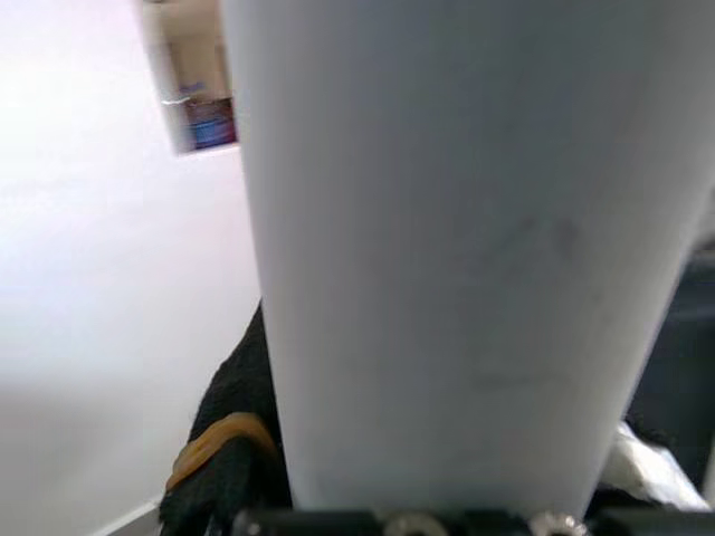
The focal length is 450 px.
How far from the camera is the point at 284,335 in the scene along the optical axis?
0.066 meters

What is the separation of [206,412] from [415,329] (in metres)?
0.040

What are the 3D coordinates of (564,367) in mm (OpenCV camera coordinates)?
(26, 13, 56)

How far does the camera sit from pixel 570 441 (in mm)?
62

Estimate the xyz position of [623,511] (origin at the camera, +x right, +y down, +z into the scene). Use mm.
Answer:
(37, 34, 62)

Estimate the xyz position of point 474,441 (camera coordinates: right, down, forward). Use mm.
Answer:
(16, 24, 61)

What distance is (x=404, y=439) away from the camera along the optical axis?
6.3 centimetres

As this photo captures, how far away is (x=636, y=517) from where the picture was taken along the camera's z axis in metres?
0.061

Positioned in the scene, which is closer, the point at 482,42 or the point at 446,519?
the point at 482,42

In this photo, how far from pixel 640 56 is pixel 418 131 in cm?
2.2

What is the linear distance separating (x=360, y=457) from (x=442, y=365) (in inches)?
0.86

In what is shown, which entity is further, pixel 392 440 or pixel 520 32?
pixel 392 440

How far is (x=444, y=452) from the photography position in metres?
0.063

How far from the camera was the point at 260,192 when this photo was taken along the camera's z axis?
6.0 centimetres

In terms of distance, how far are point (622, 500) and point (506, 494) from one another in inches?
0.78

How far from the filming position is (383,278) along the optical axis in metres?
0.052

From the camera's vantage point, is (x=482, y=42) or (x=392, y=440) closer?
(x=482, y=42)

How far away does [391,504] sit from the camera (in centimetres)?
6.9

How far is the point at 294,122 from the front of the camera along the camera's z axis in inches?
2.02

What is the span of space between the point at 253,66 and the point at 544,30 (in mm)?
31
